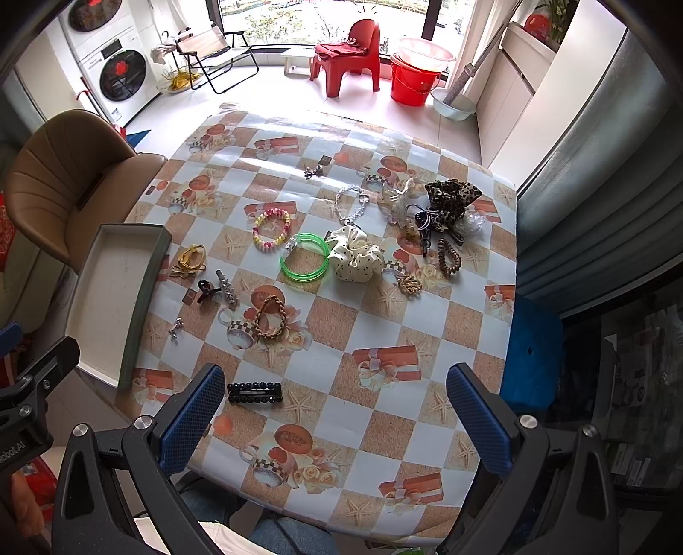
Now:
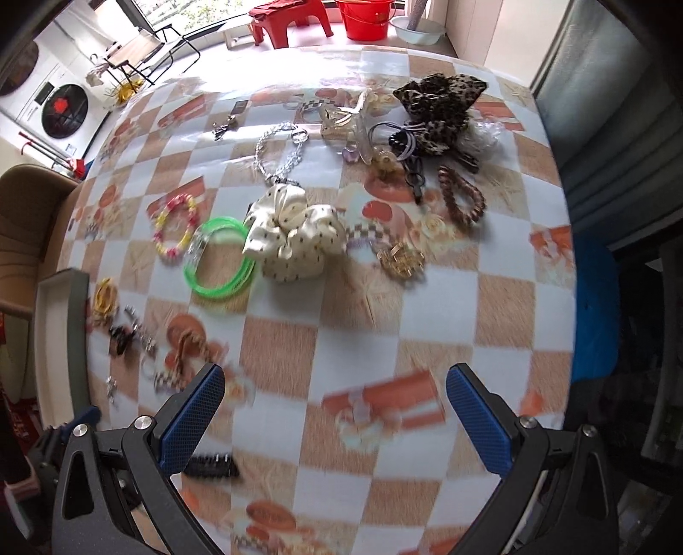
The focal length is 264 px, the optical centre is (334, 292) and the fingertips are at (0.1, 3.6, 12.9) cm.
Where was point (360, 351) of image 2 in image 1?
[379, 328]
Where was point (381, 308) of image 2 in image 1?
[394, 307]
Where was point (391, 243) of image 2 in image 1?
[405, 275]
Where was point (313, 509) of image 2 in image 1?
[329, 432]
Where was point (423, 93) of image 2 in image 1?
[442, 192]
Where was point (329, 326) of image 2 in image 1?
[365, 311]
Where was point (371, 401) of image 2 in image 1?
[381, 358]
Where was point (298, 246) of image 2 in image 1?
[365, 263]
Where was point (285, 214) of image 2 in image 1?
[354, 244]
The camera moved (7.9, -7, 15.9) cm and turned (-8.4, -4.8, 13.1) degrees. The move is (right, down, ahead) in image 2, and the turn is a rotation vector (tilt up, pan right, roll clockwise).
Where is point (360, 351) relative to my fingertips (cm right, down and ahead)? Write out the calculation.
Same point in image 1: (379, 328)
Lens distortion: small
Corrected for the turn = (379, 328) rotated by (8.4, 4.8, -13.1) degrees = (404, 276)
Disparity in y = 276 − 351 = -75 px
Pixels from centre = 276 − 292 = -16 px
Depth = (focal length × move down − pixels from centre × move ahead) ÷ disparity = (264 × (-7) − (-16) × 15.9) ÷ (-75) = (-1848 − (-254.4)) ÷ (-75) = -1593.6 ÷ (-75) = 21.2 cm
Right of the camera = (x − centre x) × depth ÷ focal length = (360 − 334) × 21.2 ÷ 264 = 2.1 cm
Down from the camera = (y − centre y) × depth ÷ focal length = (351 − 292) × 21.2 ÷ 264 = 4.7 cm
From the fingertips = (right, down, depth) − fingertips = (2.1, 4.7, 21.2) − (0.1, 3.6, 12.9) = (2.0, 1.1, 8.3) cm
If I closed now, would that point be between the fingertips? no
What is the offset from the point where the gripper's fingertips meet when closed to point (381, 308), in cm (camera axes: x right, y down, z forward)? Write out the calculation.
Same point in image 1: (394, 307)
Lens distortion: small
Corrected for the turn = (394, 307) rotated by (8.4, 4.8, -13.1) degrees = (416, 251)
Disparity in y = 251 − 308 = -57 px
Pixels from centre = 251 − 292 = -41 px
Depth = (focal length × move down − pixels from centre × move ahead) ÷ disparity = (264 × (-7) − (-41) × 15.9) ÷ (-57) = (-1848 − (-651.9)) ÷ (-57) = -1196.1 ÷ (-57) = 21.0 cm
Right of the camera = (x − centre x) × depth ÷ focal length = (381 − 334) × 21.0 ÷ 264 = 3.7 cm
Down from the camera = (y − centre y) × depth ÷ focal length = (308 − 292) × 21.0 ÷ 264 = 1.3 cm
From the fingertips = (right, down, depth) − fingertips = (3.7, 1.3, 21.0) − (0.1, 3.6, 12.9) = (3.6, -2.3, 8.1) cm
If I closed now, would that point be between the fingertips? no
